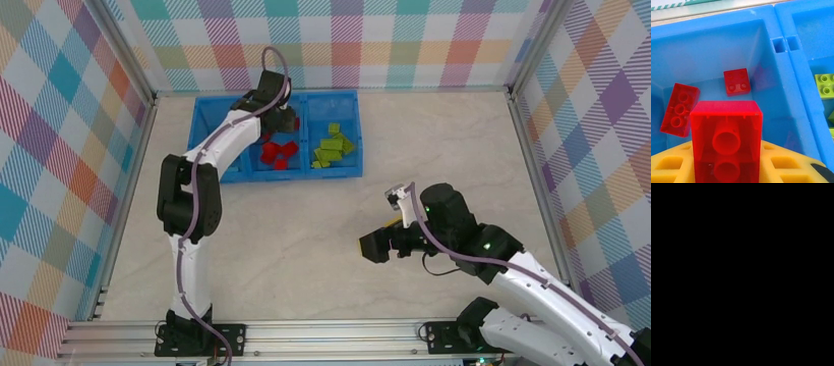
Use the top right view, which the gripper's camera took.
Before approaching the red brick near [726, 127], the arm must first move 0.1 centimeters to the left and 3.1 centimeters up.
